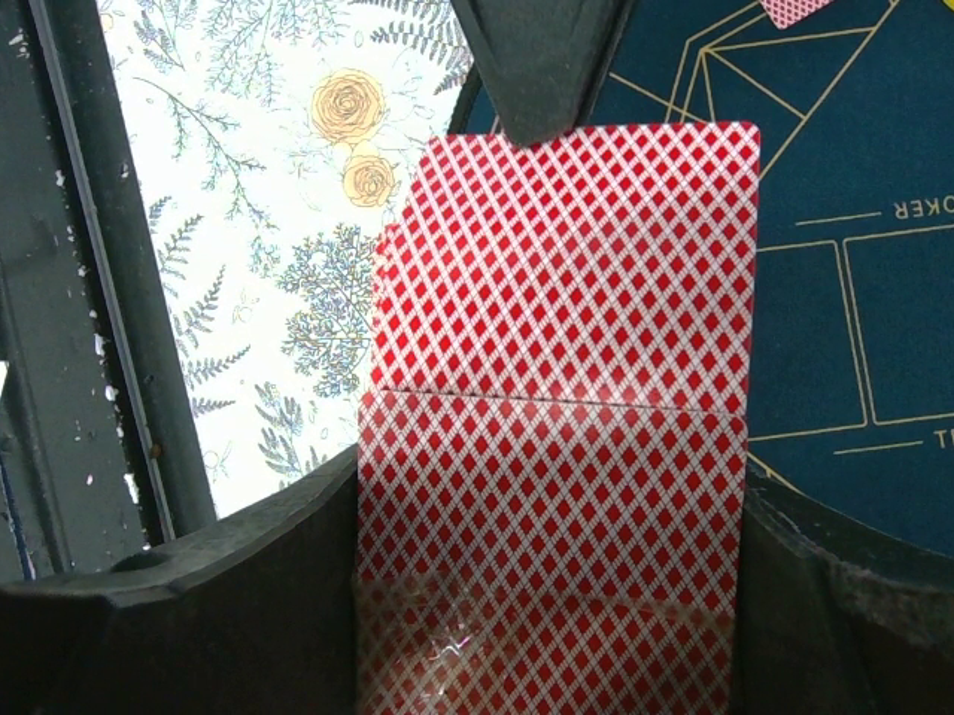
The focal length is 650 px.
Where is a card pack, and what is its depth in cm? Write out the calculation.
Location: (556, 595)
Edge pixels: (360, 409), (744, 427)
Apparent size = √((744 - 360)² + (427 - 409)²) = 384 px
Real size ≈ 6.3 cm
Distance = focal length × real size / apparent size = 650 × 6.3 / 384 = 10.7 cm
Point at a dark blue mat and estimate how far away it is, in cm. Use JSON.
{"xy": [944, 492], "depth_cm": 29.4}
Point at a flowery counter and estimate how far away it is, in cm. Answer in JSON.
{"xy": [275, 222], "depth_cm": 32.2}
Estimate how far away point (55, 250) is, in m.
0.325
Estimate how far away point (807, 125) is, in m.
0.310
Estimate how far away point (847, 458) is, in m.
0.298
